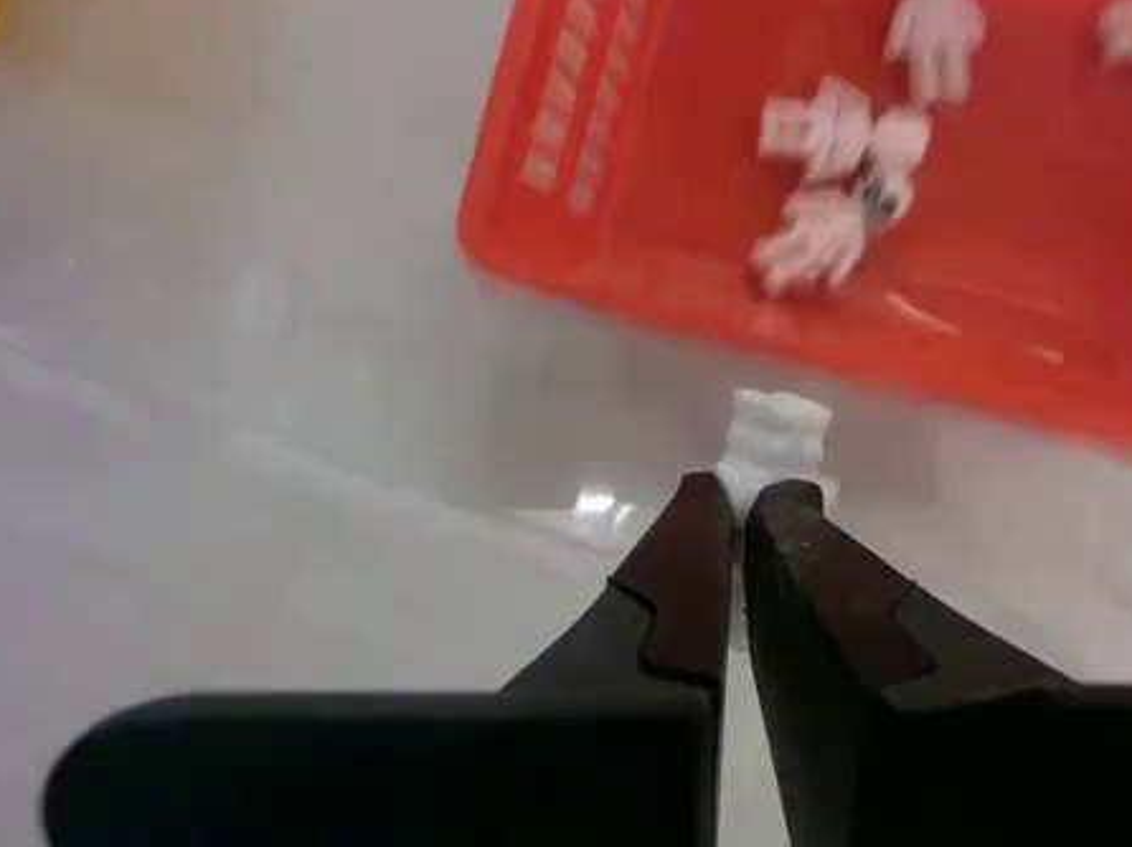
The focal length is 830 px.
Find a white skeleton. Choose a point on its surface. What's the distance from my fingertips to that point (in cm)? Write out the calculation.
Where the fingertips would meet: at (755, 525), depth ≈ 10.9 cm
White skeleton: at (940, 24), depth ≈ 16.8 cm
Forward = object depth − fingertip depth = 16.8 − 10.9 = 5.9 cm
Right of the fingertips ≈ 4.4 cm
Down from the fingertips ≈ -9.2 cm
Straight-line distance = √(forward² + right² + down²) = √(5.9² + 4.4² + (-9.2)²) = 11.8 cm
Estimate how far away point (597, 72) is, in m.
0.157
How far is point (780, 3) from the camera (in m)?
0.177
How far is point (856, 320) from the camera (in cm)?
18.0
